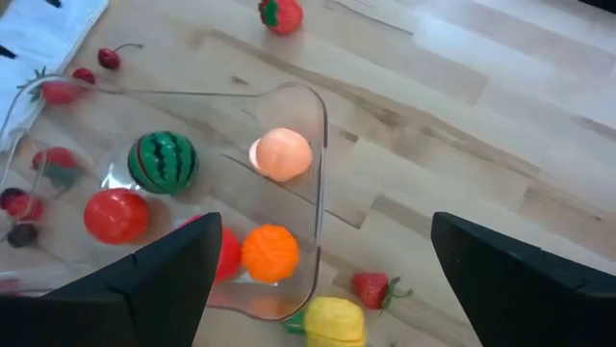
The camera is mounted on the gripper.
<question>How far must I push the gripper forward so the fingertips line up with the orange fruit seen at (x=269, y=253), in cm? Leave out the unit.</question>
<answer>13.5</answer>
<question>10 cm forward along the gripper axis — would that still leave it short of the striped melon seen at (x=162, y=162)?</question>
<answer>Yep.</answer>
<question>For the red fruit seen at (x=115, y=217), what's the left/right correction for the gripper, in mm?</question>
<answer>left by 186</answer>
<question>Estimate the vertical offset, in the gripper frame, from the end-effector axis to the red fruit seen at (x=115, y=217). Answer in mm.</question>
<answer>down by 83</answer>
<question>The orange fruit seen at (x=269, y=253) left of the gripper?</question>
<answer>Yep.</answer>
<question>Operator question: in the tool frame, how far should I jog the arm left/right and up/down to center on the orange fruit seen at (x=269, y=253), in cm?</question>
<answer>left by 4.3 / down by 10.6</answer>
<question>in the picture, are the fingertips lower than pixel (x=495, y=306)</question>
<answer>Nope.</answer>
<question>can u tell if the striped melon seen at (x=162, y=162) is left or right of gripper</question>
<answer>left</answer>
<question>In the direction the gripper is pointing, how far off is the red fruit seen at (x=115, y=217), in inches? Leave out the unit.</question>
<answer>6.1</answer>
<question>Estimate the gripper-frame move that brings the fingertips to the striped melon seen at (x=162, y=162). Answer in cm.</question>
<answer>left by 14.1 / down by 3.4 / forward by 16.9</answer>
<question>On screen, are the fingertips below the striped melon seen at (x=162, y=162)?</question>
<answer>Yep.</answer>
